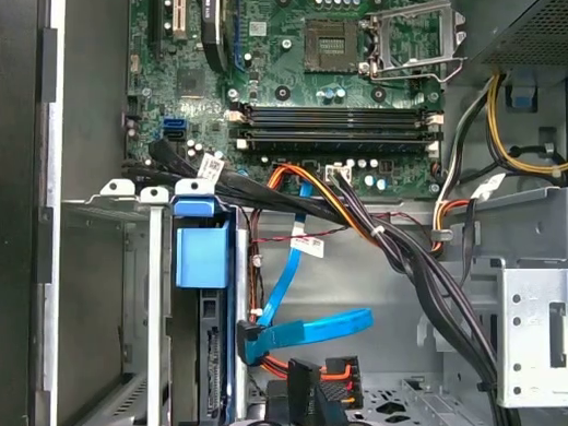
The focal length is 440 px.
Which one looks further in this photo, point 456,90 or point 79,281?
point 456,90

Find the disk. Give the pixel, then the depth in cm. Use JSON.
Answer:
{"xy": [210, 361], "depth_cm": 19.2}

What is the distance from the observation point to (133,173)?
0.959 feet

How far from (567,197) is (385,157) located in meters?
0.15

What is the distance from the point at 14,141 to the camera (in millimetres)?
174

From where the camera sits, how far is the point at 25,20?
178 mm

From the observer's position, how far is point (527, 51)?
29.9 cm

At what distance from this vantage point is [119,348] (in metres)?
0.32

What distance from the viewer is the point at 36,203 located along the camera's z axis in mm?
175

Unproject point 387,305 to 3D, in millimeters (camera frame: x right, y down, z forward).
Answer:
(83, 75, 349)

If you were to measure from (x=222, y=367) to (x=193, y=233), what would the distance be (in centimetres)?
6.3

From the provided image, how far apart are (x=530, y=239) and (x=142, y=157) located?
0.870 ft

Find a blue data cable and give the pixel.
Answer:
(310, 328)

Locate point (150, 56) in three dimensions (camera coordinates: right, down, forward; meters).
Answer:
(-0.104, -0.121, 0.338)

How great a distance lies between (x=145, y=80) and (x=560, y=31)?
0.931 ft

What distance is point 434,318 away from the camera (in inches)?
9.07

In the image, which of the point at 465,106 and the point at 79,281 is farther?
the point at 465,106

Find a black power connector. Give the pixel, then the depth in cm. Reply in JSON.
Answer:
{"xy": [347, 362], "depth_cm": 20.1}

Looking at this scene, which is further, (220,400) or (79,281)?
(79,281)

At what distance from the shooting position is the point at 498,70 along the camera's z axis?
1.080ft
